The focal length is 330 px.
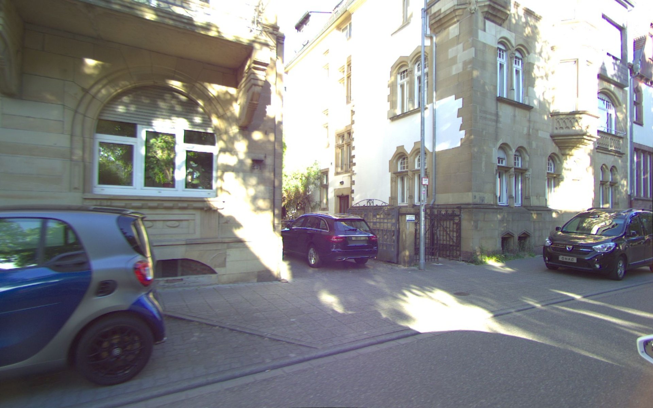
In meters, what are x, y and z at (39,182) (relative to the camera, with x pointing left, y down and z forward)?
(4.57, -0.37, 5.29)

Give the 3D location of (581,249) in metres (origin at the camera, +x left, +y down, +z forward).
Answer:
(-6.52, 1.08, 8.66)

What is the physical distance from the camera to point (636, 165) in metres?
18.7

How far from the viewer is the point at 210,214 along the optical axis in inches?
260

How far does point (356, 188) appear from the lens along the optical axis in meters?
16.3

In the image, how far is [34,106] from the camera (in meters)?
5.25

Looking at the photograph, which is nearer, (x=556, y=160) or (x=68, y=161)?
(x=68, y=161)

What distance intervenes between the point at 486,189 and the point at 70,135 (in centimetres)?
1117

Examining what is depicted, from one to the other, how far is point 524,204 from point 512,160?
5.50 feet

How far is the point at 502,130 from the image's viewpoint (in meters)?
11.8

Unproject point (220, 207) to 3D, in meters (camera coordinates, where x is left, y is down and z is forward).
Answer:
(2.18, 0.02, 6.70)

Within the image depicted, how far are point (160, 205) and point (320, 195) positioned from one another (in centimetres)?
1477

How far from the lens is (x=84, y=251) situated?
2.95 m

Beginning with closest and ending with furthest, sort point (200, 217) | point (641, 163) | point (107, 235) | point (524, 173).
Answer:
point (107, 235), point (200, 217), point (524, 173), point (641, 163)

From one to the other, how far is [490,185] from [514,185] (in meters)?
2.13

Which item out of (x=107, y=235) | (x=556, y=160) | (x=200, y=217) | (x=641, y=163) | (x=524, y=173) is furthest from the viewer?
(x=641, y=163)

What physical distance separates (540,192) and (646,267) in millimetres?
3965

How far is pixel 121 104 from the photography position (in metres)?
6.06

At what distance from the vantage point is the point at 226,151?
6.84m

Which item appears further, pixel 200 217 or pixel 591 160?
pixel 591 160

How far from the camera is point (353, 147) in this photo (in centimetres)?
1655

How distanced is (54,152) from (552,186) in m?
16.1

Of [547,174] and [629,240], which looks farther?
[547,174]
